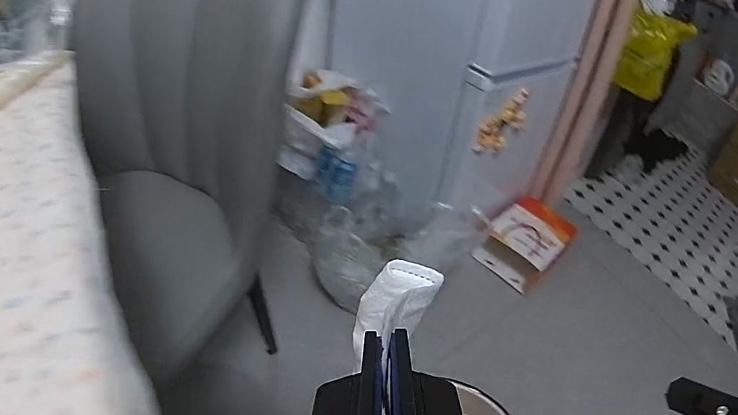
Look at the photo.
Prompt: Would you need to subtract from the small cardboard box @ column 527, row 240's x-coordinate to reach the centre's x?
Response: Yes

Prompt: To retreat from the small cardboard box @ column 527, row 240, should a gripper at the image's centre head left or right in the picture?
Response: Left

